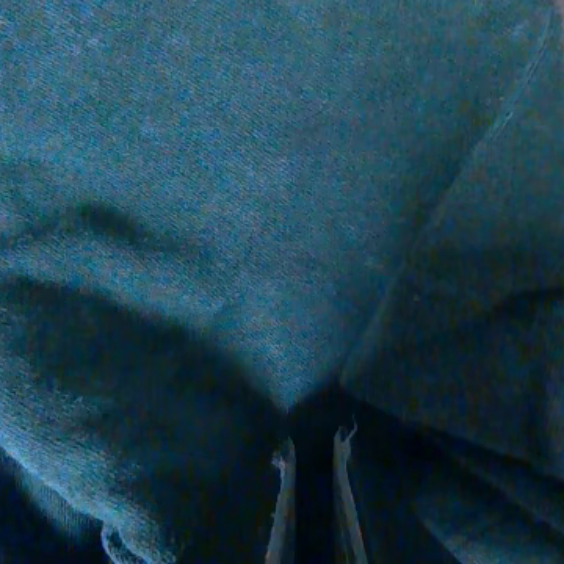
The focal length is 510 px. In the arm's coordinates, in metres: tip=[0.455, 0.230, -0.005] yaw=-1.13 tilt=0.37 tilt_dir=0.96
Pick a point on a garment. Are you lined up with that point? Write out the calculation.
Garment: at (201, 220)
Where the gripper would land: (309, 466)
Error right in the picture ≈ -0.022 m
Error up in the picture ≈ 0.046 m
Picture right, in the arm's axes = (cos(yaw), sin(yaw)) = (cos(-1.13), sin(-1.13)) = (0.427, -0.904)
Picture up, in the arm's axes = (-sin(yaw), cos(yaw)) = (0.904, 0.427)
Move = error right × picture right + error up × picture up = -0.022 × (0.427, -0.904) + 0.046 × (0.904, 0.427) = (0.032, 0.040) m
New position = tip + move = (0.455, 0.230) + (0.032, 0.040) = (0.487, 0.270) m
Distance to move = √(0.032² + 0.040²) = 0.051 m
Lined up (within 0.02 m)? 0.051 ≥ 0.02, so no
